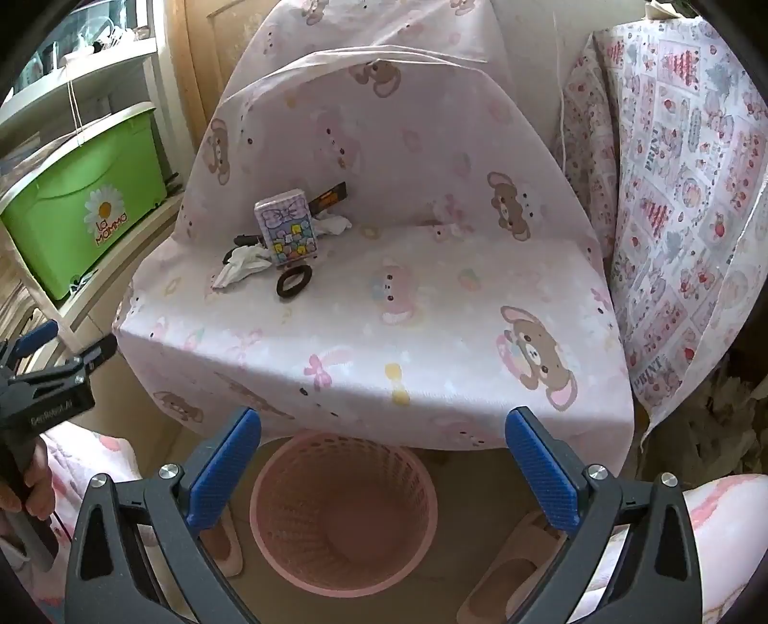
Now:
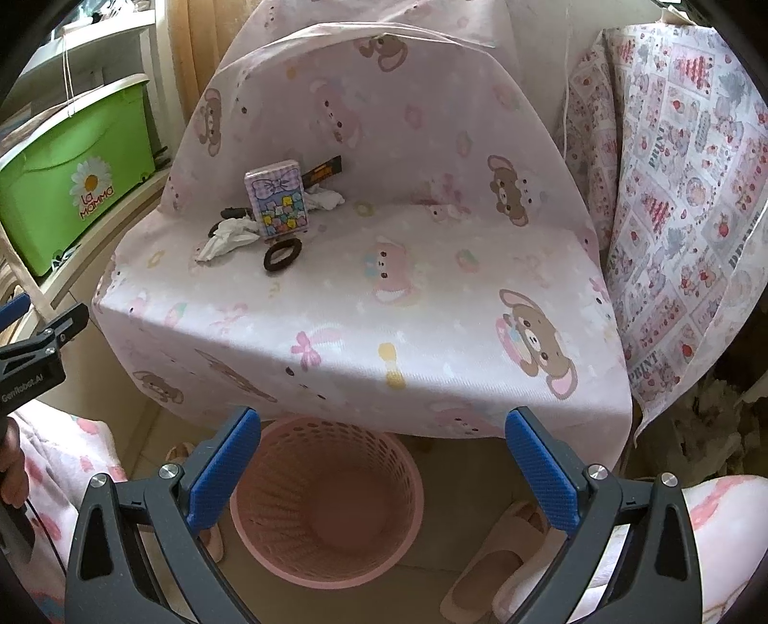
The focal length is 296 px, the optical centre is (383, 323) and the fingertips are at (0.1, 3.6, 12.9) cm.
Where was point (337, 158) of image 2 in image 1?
[342, 185]
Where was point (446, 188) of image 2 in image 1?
[448, 208]
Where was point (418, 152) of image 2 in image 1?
[419, 175]
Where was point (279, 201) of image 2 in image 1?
[288, 229]
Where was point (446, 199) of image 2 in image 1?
[449, 219]
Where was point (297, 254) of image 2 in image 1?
[308, 280]
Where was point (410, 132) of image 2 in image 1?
[410, 156]
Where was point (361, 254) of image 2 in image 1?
[368, 278]
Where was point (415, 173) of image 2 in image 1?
[418, 195]
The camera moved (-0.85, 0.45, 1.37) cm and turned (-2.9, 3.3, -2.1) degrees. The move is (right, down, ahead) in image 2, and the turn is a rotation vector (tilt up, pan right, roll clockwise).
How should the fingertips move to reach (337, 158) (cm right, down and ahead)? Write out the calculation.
Match in image 1: (342, 185)
Lens distortion: too large to triangulate
Depth by eye: about 28.0 cm
Right of the camera: about -4.9 cm
Down from the camera: about -17.8 cm
From the fingertips = (right, down, depth) - fingertips = (-4.9, -17.8, 28.0) - (0.1, 3.6, 12.9) = (-5.0, -21.4, 15.1) cm
Between the fingers? no
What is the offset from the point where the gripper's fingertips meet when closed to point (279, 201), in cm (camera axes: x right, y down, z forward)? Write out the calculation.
Match in image 1: (288, 229)
Lens distortion: too large to triangulate
Depth by eye: about 25.6 cm
Right of the camera: about -10.1 cm
Down from the camera: about -11.8 cm
From the fingertips = (right, down, depth) - fingertips = (-10.1, -11.8, 25.6) - (0.1, 3.6, 12.9) = (-10.2, -15.4, 12.7) cm
Between the fingers? no
